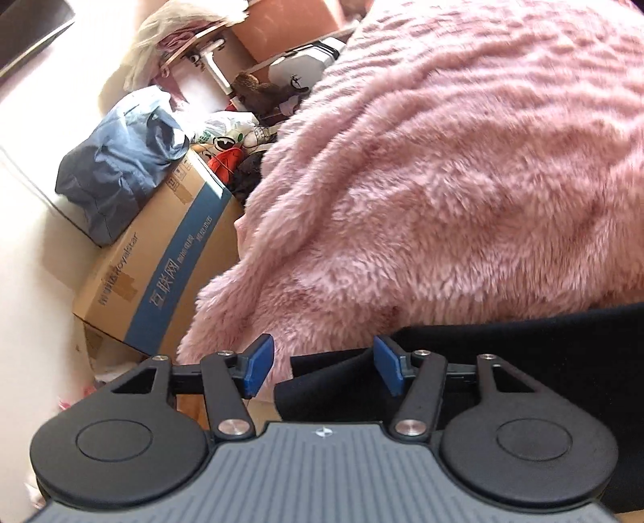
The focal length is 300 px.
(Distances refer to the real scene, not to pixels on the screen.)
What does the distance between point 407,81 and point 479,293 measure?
0.821 ft

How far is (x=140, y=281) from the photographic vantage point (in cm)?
78.3

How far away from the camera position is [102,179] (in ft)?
2.130

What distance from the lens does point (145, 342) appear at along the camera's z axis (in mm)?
791

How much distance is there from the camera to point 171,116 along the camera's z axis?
803mm

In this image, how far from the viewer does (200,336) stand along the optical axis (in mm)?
261

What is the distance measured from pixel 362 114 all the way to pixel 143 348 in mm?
884

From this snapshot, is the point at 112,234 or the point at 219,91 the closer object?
the point at 112,234

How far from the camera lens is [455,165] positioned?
7.48 inches

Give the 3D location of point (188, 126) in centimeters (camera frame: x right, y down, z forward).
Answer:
(-46.7, -49.2, 88.0)

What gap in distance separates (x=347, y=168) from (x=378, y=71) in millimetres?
191

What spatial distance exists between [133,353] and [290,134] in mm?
936

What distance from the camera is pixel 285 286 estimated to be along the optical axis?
0.231 m

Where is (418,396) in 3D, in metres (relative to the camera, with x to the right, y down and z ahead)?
(0.026, 0.035, 0.073)

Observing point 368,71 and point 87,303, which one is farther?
point 87,303

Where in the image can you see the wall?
[24, 169]

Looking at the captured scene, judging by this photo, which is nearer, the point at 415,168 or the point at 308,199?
the point at 415,168

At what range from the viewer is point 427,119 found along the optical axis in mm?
221
